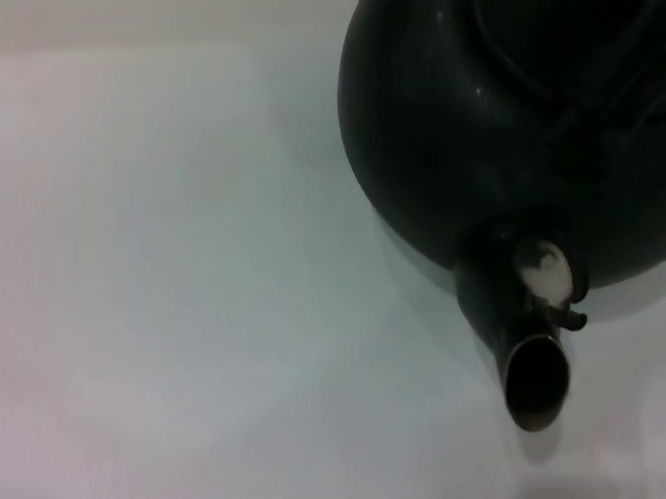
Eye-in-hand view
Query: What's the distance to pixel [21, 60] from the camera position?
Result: Approx. 239 millimeters
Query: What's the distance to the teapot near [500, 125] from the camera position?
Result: Approx. 150 millimeters
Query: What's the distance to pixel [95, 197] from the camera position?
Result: Approx. 223 millimeters
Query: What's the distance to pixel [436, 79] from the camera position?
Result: Approx. 155 millimeters
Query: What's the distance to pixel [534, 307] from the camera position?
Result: Approx. 140 millimeters
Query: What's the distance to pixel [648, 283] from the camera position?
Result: Approx. 223 millimeters
